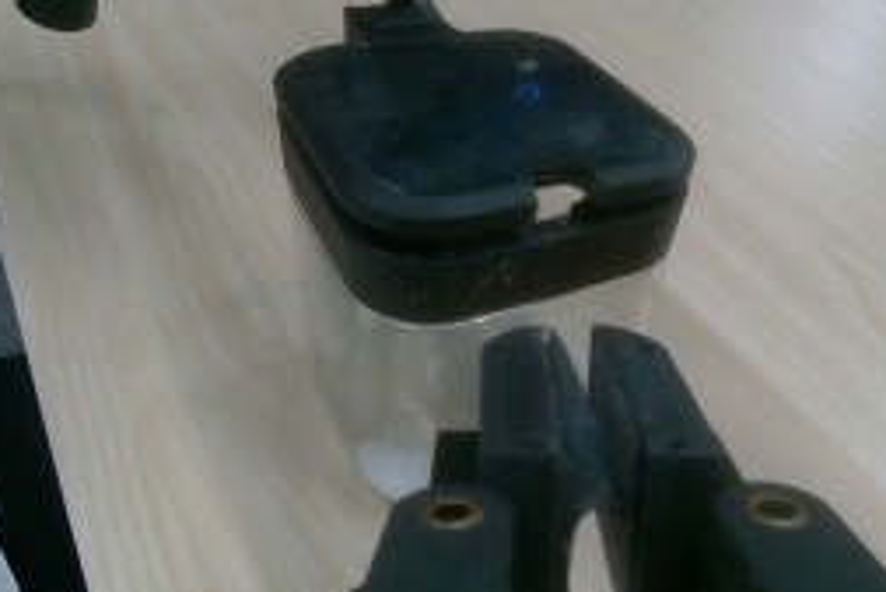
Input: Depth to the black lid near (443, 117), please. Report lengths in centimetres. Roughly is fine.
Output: Close to 15 cm.
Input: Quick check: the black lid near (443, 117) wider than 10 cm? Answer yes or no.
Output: No.
